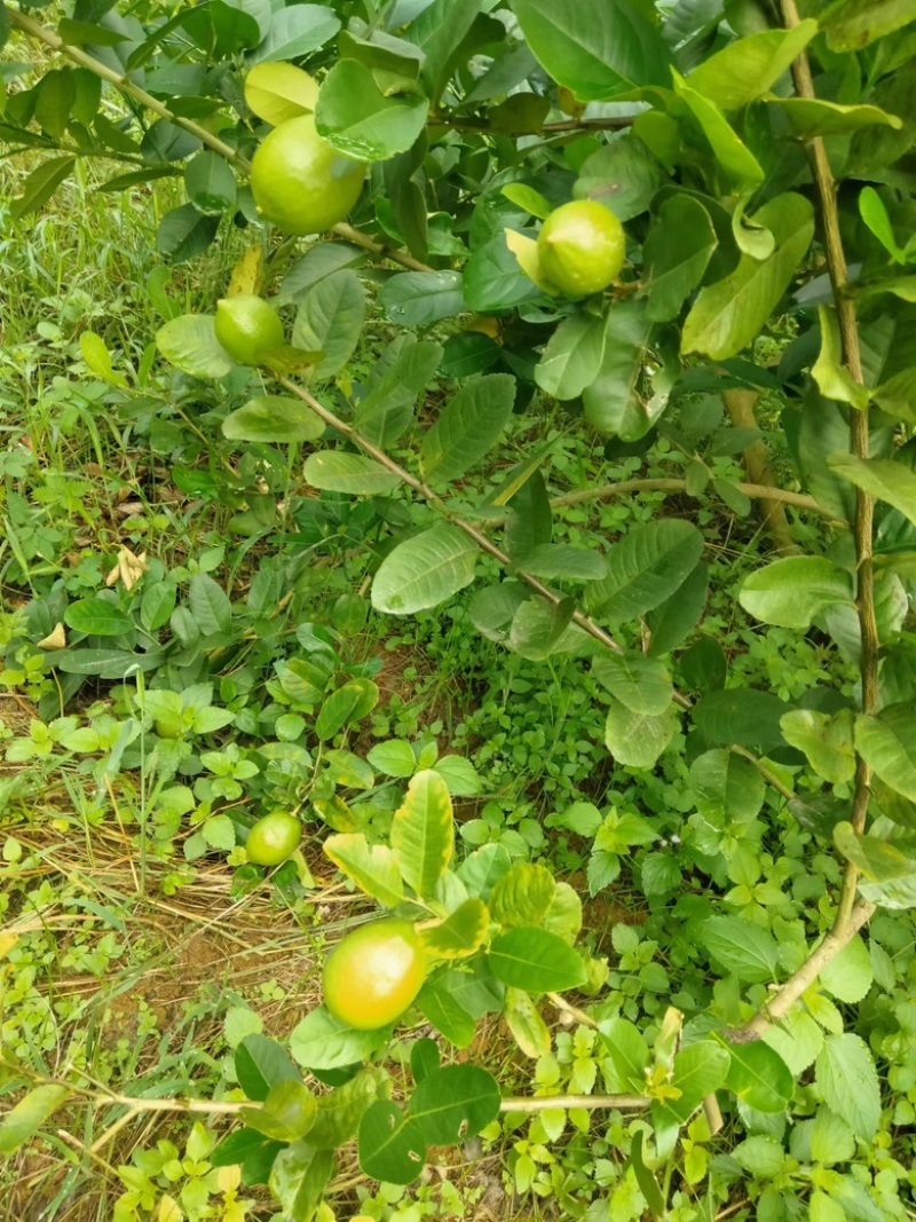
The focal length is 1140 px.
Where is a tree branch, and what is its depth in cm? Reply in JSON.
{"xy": [862, 601], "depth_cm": 61.4}
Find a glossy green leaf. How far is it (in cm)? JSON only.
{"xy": [751, 284], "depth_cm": 50.9}
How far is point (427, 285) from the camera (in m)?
0.731
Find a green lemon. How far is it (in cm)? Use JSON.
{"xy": [303, 180], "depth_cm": 53.2}
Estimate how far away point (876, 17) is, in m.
0.465
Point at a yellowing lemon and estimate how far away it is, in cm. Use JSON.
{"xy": [376, 974], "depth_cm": 51.8}
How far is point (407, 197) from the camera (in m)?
0.631
